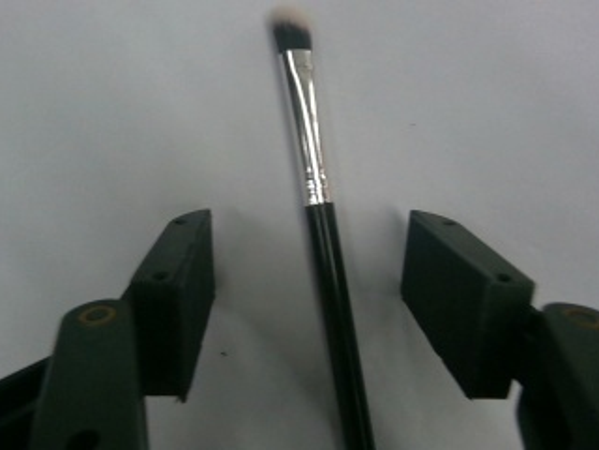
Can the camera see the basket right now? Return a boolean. false
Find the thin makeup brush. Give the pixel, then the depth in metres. (311, 158), 0.110 m
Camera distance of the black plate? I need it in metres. The camera can't see the black plate from here.
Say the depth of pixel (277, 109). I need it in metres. 0.110 m
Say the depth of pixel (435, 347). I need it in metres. 0.083 m
